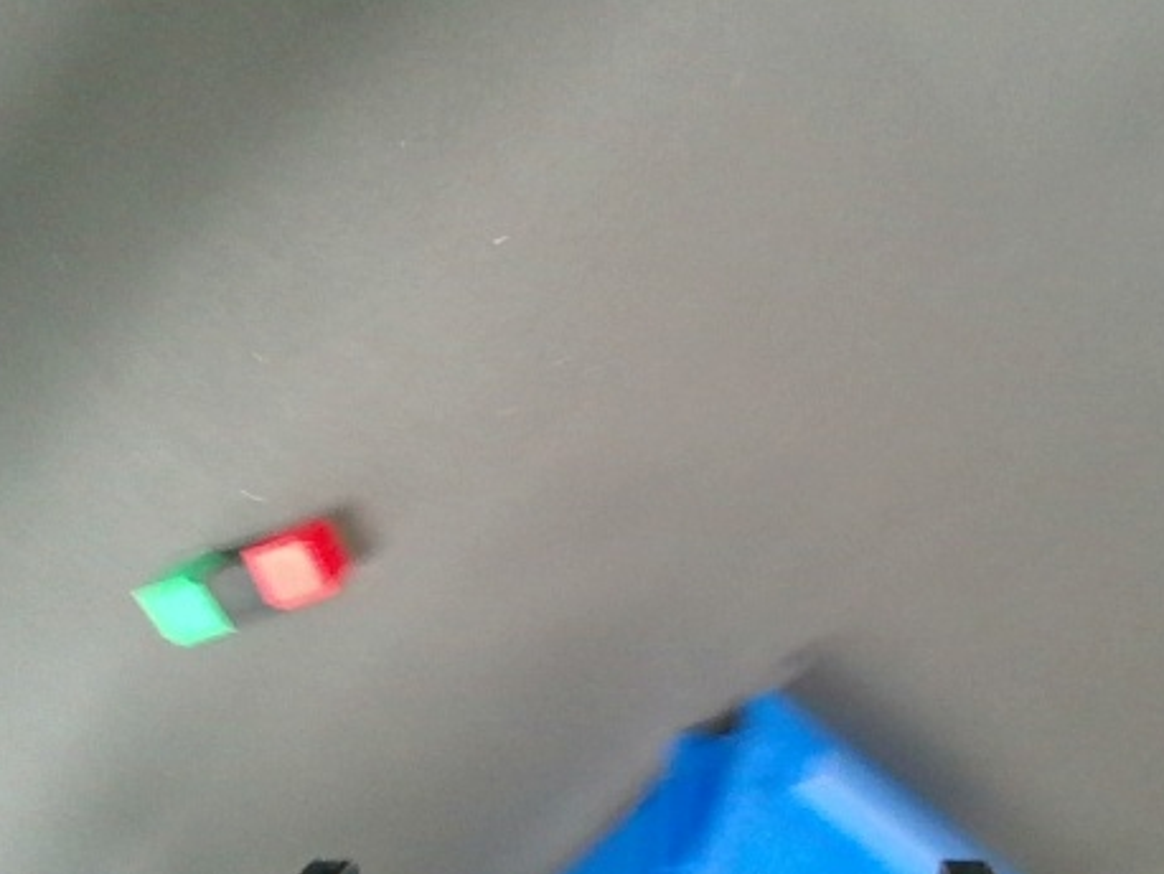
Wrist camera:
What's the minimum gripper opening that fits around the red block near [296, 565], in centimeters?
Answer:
approx. 5.2 centimeters
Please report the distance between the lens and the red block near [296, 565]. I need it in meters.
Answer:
approx. 0.546 meters
